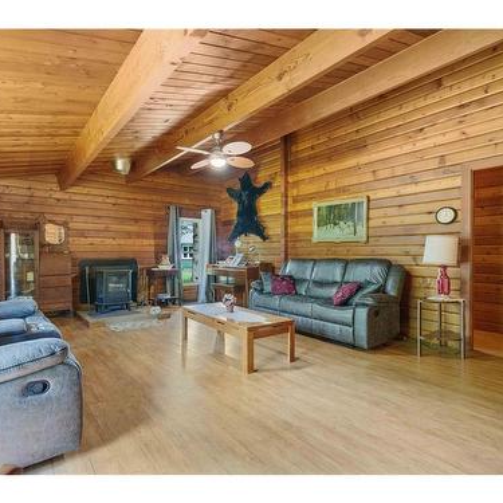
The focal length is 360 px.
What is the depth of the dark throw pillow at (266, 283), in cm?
545.7
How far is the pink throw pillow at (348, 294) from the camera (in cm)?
430.5
